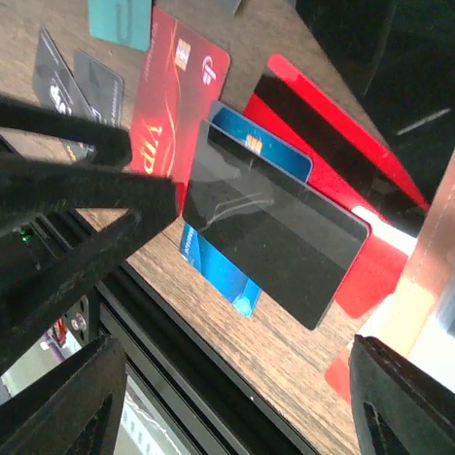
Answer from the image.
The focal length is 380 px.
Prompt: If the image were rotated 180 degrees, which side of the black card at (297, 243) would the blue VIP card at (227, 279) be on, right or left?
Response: right

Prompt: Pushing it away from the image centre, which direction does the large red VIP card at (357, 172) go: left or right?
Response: right

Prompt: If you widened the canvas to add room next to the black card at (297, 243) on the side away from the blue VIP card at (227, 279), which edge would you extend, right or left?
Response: right

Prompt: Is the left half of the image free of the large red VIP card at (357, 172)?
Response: yes

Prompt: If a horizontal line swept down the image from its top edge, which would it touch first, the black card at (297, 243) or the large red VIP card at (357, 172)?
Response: the large red VIP card

